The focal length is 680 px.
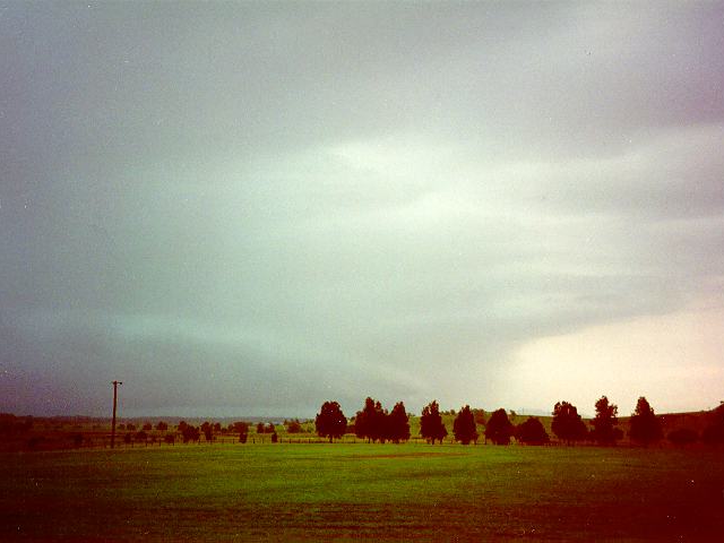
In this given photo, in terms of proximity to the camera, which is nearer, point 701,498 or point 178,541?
point 178,541

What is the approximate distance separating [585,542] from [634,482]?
24550 mm

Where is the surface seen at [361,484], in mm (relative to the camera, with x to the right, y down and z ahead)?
(-36, 12411, 39713)

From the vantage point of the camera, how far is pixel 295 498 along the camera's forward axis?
3236 cm

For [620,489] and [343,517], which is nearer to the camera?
[343,517]

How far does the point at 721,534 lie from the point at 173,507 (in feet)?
70.2

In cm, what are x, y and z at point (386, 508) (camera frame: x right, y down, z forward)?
(103, 1010, 2908)

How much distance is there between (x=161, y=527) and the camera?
2424 cm

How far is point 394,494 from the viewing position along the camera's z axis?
113ft

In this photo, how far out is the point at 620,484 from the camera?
41.7 metres

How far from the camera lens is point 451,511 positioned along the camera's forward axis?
2821cm

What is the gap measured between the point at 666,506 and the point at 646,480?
1564 cm

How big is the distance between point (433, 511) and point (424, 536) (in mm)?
5864

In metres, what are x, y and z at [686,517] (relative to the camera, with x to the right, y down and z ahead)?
(13.16, 10.01, 27.81)

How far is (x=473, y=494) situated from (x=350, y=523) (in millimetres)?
11893

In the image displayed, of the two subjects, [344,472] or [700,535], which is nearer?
[700,535]

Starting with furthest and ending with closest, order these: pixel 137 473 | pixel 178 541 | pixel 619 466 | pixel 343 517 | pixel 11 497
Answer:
1. pixel 619 466
2. pixel 137 473
3. pixel 11 497
4. pixel 343 517
5. pixel 178 541

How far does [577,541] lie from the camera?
22.1 m

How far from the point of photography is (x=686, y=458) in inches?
3100

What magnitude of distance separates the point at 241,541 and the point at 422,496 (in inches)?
573

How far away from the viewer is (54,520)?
25831 mm

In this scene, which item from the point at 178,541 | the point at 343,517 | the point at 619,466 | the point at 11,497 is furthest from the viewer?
the point at 619,466

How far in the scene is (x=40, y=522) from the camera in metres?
25.5
